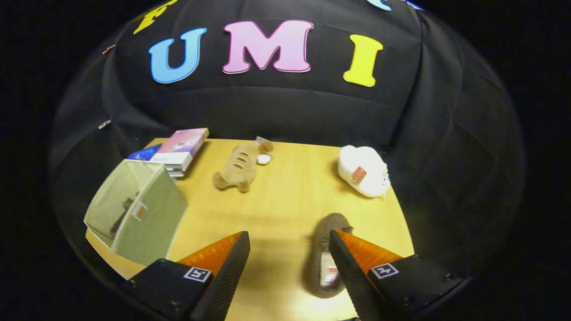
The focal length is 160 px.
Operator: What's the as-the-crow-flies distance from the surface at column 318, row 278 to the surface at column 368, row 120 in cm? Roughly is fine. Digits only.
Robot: 78
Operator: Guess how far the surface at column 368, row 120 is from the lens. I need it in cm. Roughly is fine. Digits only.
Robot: 72
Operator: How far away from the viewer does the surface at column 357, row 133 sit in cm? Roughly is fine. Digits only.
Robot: 77
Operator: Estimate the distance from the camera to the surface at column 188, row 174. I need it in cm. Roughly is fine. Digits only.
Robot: 53
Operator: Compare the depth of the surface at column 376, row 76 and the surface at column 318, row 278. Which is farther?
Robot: surface at column 376, row 76
